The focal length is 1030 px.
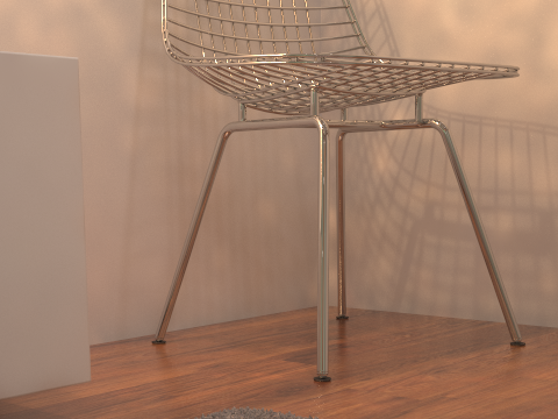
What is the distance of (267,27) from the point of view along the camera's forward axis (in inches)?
85.5

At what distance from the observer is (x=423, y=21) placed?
213 cm

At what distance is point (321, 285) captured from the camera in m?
1.52

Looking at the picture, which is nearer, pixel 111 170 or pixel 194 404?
pixel 194 404

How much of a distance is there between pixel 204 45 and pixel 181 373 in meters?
0.61

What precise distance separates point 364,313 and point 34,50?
2.91ft

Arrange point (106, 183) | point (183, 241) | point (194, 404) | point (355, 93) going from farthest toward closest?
point (183, 241), point (106, 183), point (355, 93), point (194, 404)

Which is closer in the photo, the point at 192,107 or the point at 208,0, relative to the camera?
the point at 208,0

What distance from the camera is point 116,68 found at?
186cm

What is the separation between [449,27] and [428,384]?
2.92 feet

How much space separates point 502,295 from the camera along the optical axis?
1764 mm

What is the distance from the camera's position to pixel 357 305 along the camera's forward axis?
7.43 ft

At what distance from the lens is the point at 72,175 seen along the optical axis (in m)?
1.22

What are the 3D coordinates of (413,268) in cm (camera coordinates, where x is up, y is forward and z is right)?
(-12, 217, 28)

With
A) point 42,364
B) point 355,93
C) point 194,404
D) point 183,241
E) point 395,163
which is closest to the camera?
point 42,364

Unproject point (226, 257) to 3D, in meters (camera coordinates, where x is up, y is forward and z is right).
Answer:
(-0.10, 2.08, -0.11)

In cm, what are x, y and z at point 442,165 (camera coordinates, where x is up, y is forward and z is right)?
(9, 211, 33)

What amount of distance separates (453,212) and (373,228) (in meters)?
0.20

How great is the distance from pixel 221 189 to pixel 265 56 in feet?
1.97

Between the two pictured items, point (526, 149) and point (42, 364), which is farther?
point (526, 149)

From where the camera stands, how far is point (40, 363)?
46.7 inches

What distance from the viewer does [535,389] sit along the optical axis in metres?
1.41

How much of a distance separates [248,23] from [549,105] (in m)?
0.58
